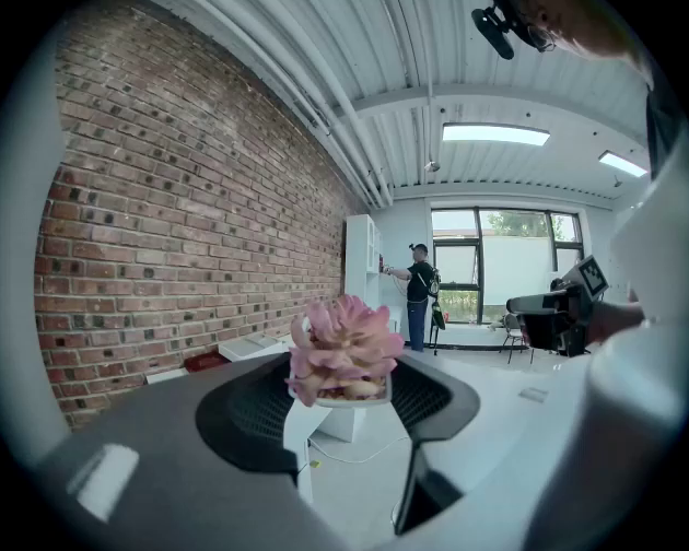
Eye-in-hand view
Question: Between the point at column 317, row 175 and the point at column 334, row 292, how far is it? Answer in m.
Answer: 1.20 metres

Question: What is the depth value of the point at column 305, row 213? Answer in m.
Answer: 1.28 metres

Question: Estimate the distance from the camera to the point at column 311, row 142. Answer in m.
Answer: 1.28 metres

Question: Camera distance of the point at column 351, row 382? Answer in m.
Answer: 0.09 metres

